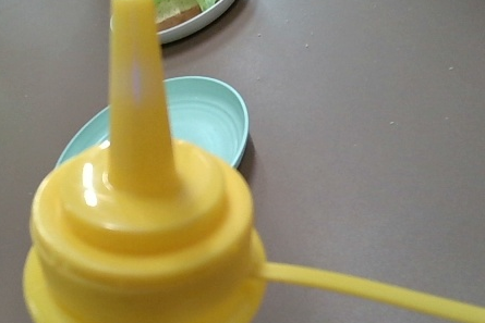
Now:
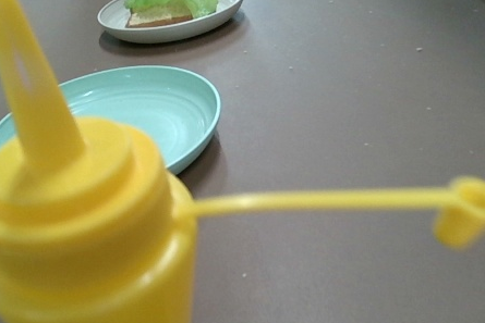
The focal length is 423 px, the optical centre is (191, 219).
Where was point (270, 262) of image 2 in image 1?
[319, 261]
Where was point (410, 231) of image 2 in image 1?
[442, 210]
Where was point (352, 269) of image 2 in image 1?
[393, 257]
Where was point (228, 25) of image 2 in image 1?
[236, 4]
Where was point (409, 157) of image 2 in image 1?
[435, 129]
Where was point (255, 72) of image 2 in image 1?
[273, 57]
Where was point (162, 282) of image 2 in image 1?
moved
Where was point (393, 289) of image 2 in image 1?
[432, 272]
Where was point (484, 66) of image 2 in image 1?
out of view
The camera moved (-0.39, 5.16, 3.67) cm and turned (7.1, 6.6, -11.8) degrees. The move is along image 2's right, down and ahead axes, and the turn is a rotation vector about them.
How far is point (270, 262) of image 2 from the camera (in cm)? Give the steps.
In image 1: (319, 261)
Lens distortion: small
Corrected for the turn = (319, 261) rotated by (-7.1, -6.6, 11.8) degrees = (253, 333)
Disparity in y = 333 - 262 = 71 px
Pixels from centre = 333 - 219 = 114 px
Depth = (focal length · move down - pixels from centre · move ahead) / disparity = (423 · 5.16 - 114 · 3.67) / 71 = (2182.68 - 418.38) / 71 = 1764.3 / 71 = 24.8 cm
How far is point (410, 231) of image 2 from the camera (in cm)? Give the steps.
In image 1: (442, 210)
Lens distortion: small
Corrected for the turn = (442, 210) rotated by (-7.1, -6.6, 11.8) degrees = (374, 306)
Disparity in y = 306 - 231 = 75 px
Pixels from centre = 306 - 219 = 87 px
Depth = (focal length · move down - pixels from centre · move ahead) / disparity = (423 · 5.16 - 87 · 3.67) / 75 = (2182.68 - 319.29) / 75 = 1863.39 / 75 = 24.8 cm
